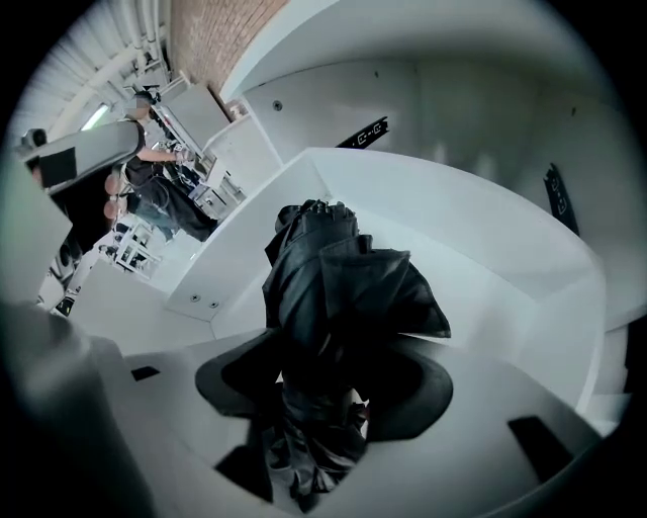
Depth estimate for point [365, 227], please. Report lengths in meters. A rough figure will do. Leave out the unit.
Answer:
0.19
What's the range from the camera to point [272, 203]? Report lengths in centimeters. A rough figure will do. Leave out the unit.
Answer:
19
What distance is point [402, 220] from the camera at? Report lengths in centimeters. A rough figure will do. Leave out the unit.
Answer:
16
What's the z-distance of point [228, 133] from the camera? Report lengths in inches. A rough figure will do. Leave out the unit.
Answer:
18
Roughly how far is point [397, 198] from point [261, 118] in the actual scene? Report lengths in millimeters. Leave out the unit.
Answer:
753
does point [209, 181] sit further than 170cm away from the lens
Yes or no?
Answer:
No
